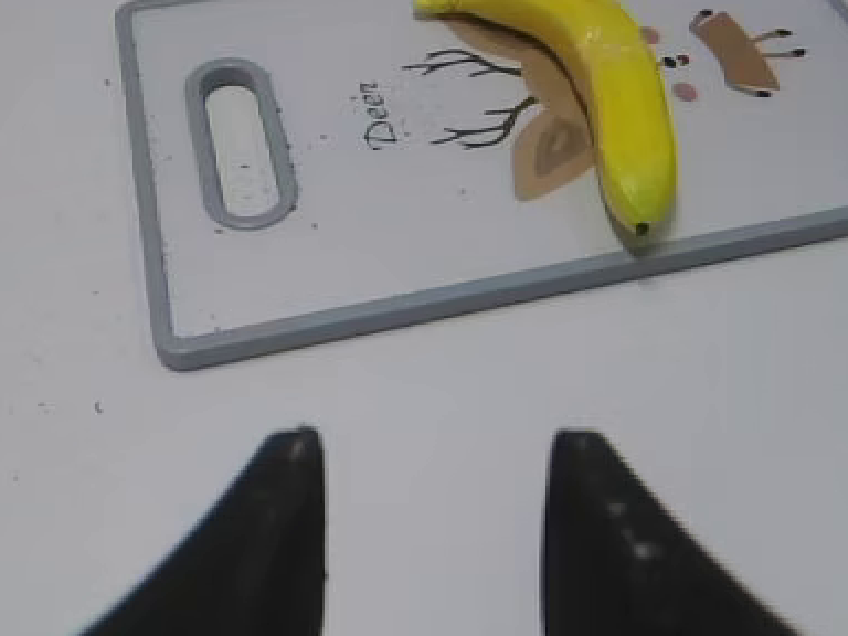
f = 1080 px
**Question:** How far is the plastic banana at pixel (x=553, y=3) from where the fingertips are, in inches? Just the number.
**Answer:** 15.8

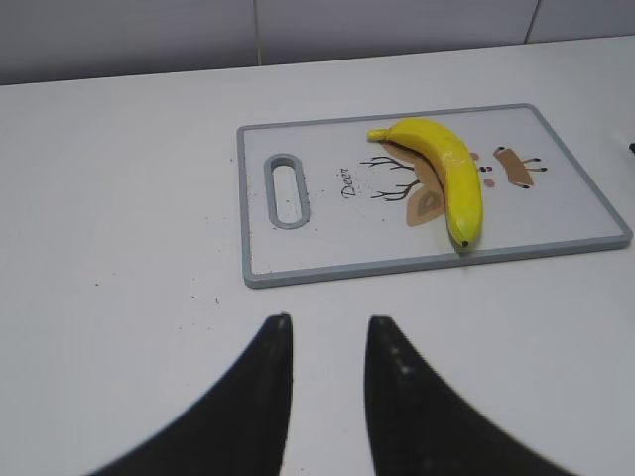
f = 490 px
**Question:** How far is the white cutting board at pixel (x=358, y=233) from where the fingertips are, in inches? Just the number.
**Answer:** 12.9

